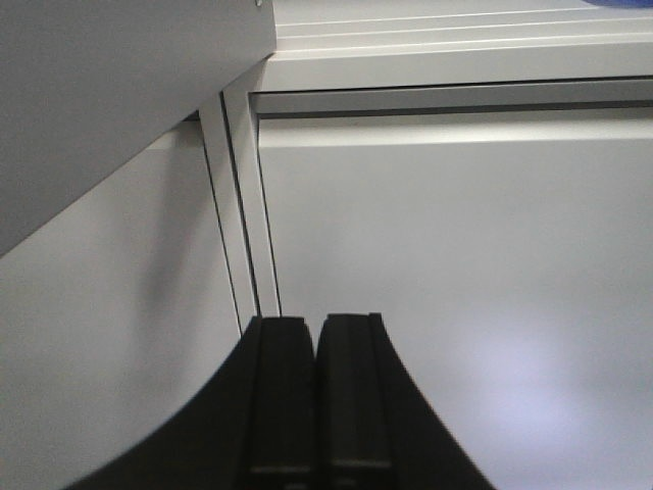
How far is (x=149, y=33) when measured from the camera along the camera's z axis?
22.5 centimetres

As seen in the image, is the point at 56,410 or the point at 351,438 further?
the point at 56,410

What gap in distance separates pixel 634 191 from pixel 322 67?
0.844 feet

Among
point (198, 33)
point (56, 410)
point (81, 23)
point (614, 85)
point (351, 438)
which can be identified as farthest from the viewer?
point (56, 410)

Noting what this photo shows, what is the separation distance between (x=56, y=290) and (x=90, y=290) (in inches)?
1.47

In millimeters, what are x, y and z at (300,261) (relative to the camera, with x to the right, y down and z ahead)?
(-13, 36, 464)

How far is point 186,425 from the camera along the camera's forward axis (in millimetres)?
75

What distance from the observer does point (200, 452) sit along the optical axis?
6.9cm

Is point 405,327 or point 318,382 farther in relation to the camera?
point 405,327

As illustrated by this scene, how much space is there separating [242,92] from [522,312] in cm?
31.5

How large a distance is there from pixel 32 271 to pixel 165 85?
359 mm

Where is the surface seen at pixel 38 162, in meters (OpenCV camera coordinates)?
(-0.095, -0.021, 0.174)

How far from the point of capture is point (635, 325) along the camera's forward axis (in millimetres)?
455

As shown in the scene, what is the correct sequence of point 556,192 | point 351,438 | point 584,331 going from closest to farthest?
point 351,438 → point 556,192 → point 584,331

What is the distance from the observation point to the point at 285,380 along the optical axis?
89 mm

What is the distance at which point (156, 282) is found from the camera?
1.628 feet

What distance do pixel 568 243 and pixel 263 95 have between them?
0.910 ft

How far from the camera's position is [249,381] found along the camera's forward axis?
8.7cm

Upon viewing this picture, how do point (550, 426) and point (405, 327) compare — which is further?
point (550, 426)

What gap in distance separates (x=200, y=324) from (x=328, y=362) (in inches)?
17.66

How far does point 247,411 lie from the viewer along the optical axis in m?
0.079

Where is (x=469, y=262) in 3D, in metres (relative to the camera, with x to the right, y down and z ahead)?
(0.136, 0.035, 0.442)

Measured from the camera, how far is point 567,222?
0.411 meters
